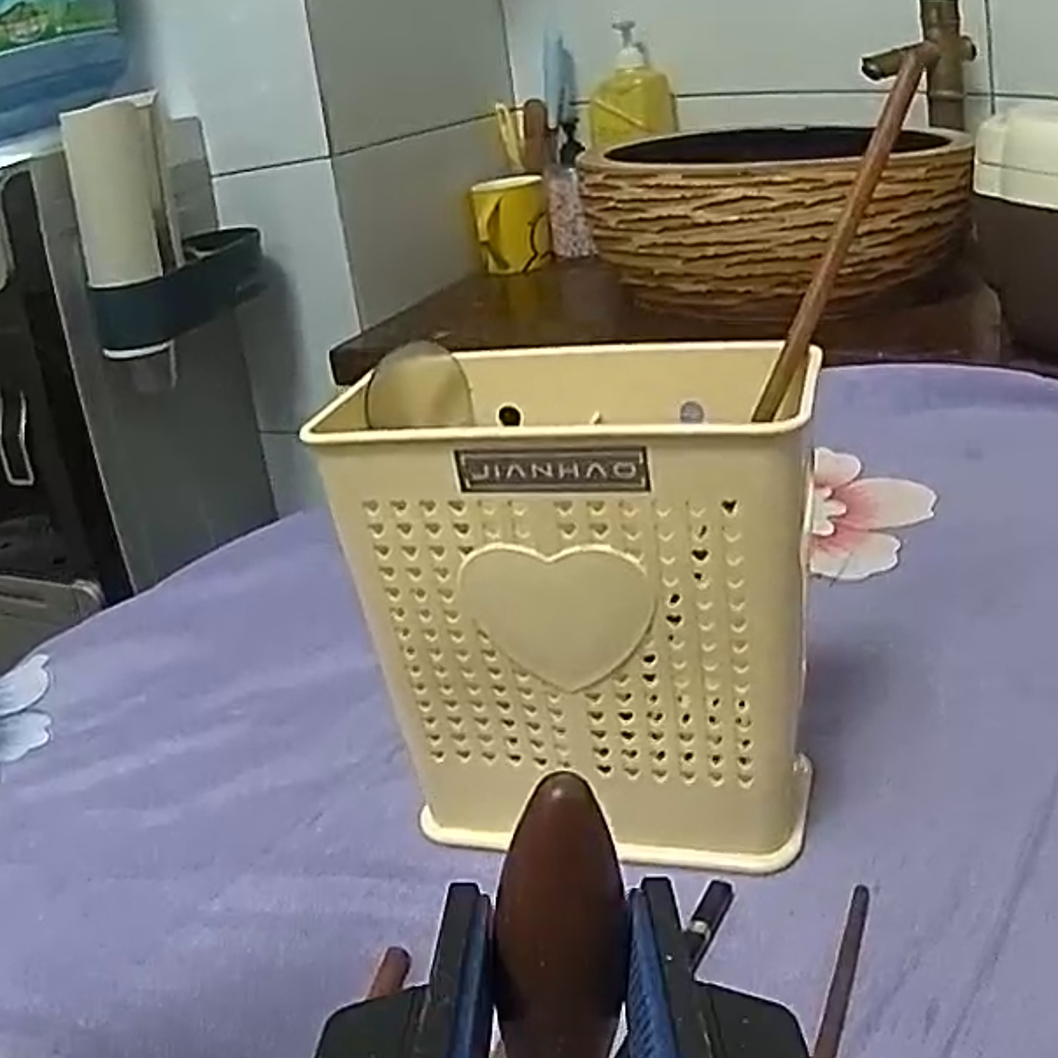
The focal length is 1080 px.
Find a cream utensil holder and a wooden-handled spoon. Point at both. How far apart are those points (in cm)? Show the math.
Cream utensil holder: at (566, 598), depth: about 30.1 cm
Wooden-handled spoon: at (557, 966), depth: about 11.3 cm
Offset across the image: about 4.7 cm
Depth offset = 30.1 - 11.3 = 18.8 cm
Distance = sqrt(offset across the image^2 + depth offset^2) = sqrt(4.7^2 + 18.8^2) = 19.4 cm
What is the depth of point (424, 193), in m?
1.106
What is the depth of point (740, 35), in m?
1.101
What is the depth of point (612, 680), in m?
0.315
